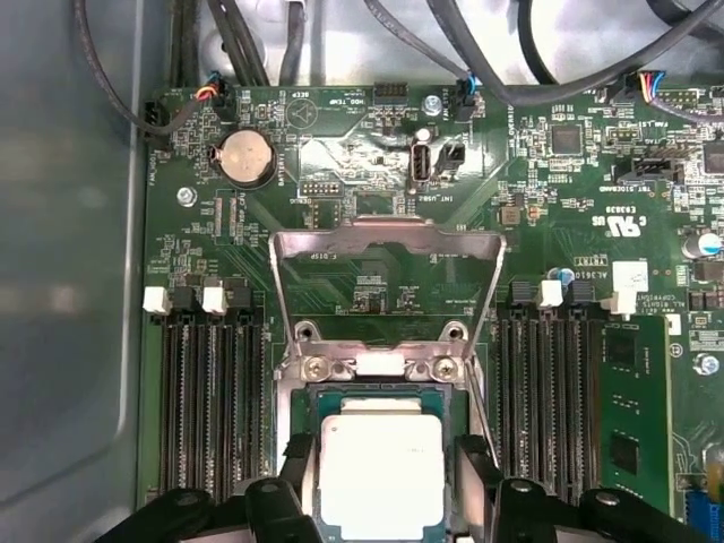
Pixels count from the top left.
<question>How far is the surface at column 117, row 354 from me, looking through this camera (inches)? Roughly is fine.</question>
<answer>6</answer>
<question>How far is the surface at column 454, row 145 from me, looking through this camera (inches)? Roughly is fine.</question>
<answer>6</answer>
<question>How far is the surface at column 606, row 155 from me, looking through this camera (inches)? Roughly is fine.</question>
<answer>7</answer>
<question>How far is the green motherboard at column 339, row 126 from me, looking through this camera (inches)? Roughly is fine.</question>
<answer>7</answer>
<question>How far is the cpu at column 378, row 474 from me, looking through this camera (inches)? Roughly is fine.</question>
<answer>6</answer>
